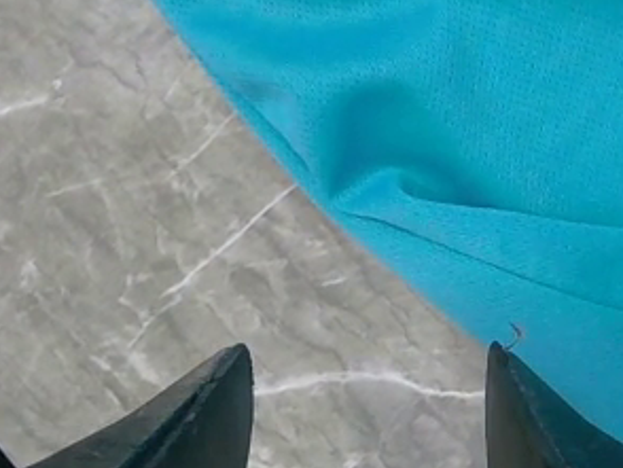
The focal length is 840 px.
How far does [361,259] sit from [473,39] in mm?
61

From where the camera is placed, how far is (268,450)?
233 mm

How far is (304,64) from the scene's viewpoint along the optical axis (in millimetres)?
193

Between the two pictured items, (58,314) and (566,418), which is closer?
(566,418)

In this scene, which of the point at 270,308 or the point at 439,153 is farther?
the point at 270,308

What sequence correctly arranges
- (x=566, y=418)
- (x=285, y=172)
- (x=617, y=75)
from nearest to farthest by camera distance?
(x=566, y=418) < (x=617, y=75) < (x=285, y=172)

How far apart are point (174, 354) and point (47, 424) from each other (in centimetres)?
5.0

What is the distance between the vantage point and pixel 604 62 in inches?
7.19

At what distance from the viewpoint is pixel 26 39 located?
0.22m

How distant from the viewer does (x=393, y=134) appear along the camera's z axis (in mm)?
194

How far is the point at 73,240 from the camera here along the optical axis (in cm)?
23.4

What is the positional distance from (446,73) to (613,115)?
0.129 ft

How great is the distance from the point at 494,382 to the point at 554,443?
3.5 centimetres

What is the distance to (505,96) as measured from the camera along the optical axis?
19.0 centimetres

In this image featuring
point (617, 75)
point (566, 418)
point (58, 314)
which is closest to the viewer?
point (566, 418)

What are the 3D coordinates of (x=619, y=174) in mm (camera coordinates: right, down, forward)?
(71, -14, 187)

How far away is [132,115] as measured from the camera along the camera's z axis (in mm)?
220

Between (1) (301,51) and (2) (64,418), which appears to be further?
(2) (64,418)

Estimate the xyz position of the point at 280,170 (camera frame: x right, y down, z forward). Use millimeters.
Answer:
(-7, -16, 213)

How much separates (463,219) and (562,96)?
1.42 inches

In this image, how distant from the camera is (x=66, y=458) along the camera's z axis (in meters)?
0.10

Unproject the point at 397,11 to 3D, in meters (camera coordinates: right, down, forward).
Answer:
(0.020, -0.051, 0.191)

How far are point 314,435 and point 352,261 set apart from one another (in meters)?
0.05
